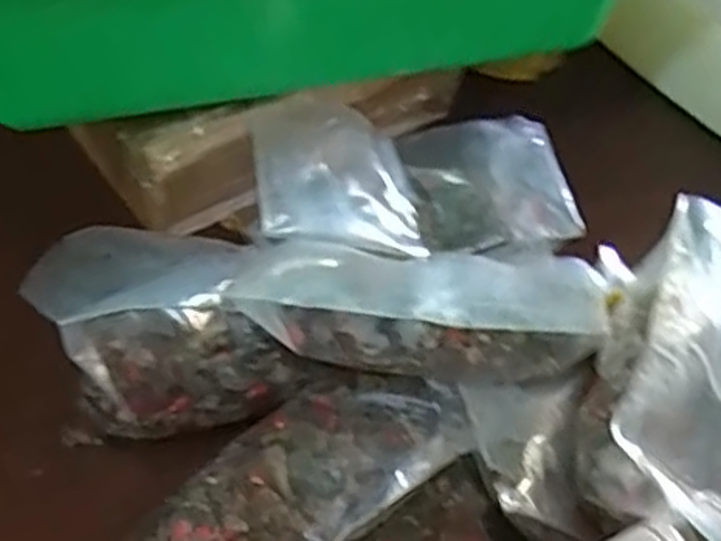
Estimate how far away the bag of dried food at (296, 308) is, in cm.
44.7
